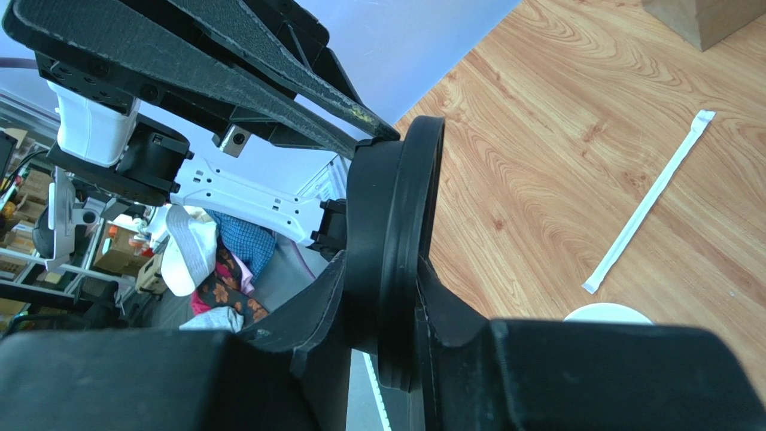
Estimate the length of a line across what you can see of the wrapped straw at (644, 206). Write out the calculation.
Physical size ~ 23.7 cm
Edge pixels: (588, 291), (708, 110)
Size in pixels = sqrt((708 - 588)**2 + (291 - 110)**2) = 217 px
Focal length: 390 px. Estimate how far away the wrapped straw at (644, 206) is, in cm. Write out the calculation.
Distance from the camera = focal length * physical size / size in pixels = 390 * 23.7 / 217 = 42.6 cm
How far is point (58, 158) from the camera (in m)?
0.408
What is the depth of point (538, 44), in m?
0.623
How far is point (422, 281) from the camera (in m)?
0.108
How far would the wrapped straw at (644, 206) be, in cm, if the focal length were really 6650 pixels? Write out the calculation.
Distance from the camera = focal length * physical size / size in pixels = 6650 * 23.7 / 217 = 726.3 cm
